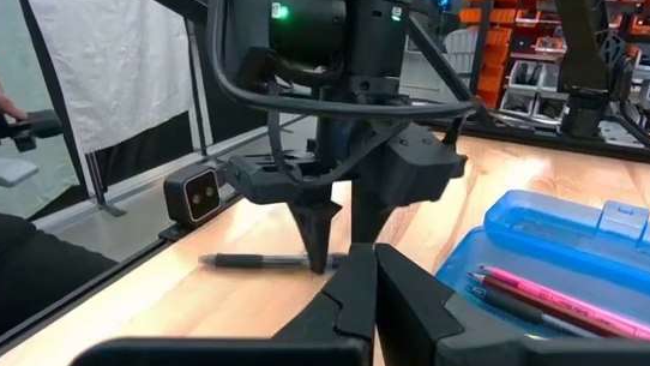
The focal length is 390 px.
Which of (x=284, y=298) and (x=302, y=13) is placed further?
(x=284, y=298)

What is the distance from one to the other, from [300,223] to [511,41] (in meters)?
2.41

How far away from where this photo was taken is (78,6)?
185.6 cm

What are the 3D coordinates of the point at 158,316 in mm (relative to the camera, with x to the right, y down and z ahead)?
(-119, 95, 280)

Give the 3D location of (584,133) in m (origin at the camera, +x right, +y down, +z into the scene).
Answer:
(0.402, -0.076, 0.595)

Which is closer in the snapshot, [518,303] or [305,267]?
[518,303]

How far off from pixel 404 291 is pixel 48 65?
2198 millimetres

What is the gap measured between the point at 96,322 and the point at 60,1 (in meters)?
2.03

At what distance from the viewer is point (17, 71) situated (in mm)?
1712

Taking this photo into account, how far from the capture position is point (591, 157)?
0.58m

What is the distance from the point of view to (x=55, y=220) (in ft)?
6.41

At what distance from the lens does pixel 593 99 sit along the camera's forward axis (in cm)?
56.8

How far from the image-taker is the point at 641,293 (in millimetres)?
276

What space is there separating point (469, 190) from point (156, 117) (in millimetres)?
2288

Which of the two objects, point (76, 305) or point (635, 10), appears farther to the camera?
point (635, 10)

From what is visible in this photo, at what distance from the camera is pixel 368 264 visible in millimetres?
88

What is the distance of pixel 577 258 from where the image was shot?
0.30 metres

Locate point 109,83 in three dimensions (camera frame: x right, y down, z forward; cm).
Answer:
(-112.1, -51.8, 206.1)

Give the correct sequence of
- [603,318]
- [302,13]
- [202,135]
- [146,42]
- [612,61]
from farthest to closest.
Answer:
[202,135]
[146,42]
[612,61]
[603,318]
[302,13]

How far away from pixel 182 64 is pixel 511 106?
1.98 metres

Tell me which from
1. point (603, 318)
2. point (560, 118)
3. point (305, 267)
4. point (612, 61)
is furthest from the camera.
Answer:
point (560, 118)

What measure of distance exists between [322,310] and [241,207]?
0.37 meters

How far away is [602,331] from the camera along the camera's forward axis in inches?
9.82
